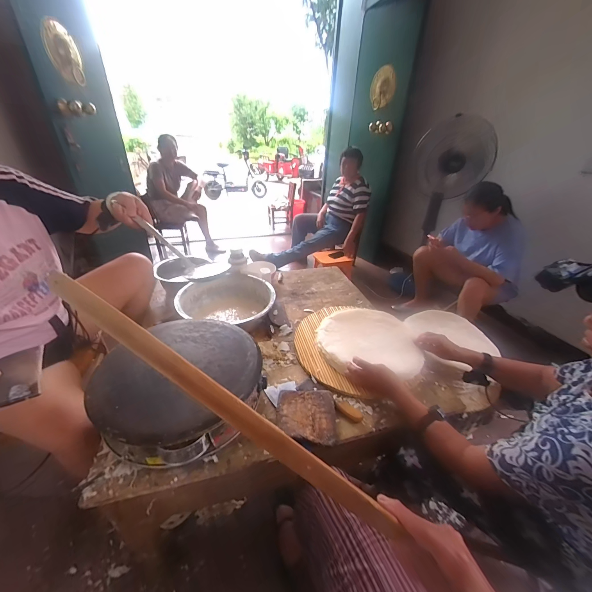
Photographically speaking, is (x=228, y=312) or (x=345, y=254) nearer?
(x=228, y=312)

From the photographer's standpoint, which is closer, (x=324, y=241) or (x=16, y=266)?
(x=16, y=266)

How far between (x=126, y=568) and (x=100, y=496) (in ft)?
1.610

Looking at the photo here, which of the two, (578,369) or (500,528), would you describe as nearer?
(500,528)

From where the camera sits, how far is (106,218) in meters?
0.794

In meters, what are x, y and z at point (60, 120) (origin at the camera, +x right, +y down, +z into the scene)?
(-1.355, -1.011, 1.536)

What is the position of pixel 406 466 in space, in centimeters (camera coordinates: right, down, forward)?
(26.6, 41.1, 64.3)

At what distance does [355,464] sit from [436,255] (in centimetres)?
114.3

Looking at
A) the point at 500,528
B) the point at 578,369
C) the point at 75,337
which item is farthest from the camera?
the point at 75,337

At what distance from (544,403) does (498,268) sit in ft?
2.669

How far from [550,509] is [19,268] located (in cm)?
127.4

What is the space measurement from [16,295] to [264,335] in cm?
70.0

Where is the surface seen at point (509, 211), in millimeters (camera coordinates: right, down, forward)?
(1072, -425, 1342)

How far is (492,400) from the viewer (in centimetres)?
99.2

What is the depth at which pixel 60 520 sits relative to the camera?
910mm

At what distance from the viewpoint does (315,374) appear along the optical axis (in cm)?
82.5

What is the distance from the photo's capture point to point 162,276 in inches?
47.37

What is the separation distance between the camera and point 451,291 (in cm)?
161.1

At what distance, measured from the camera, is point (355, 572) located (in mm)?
436

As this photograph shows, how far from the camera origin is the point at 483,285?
4.361ft

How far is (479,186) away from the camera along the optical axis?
1.235 m

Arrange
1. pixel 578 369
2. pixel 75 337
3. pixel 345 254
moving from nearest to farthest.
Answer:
pixel 578 369, pixel 75 337, pixel 345 254

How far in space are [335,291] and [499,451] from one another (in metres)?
0.861
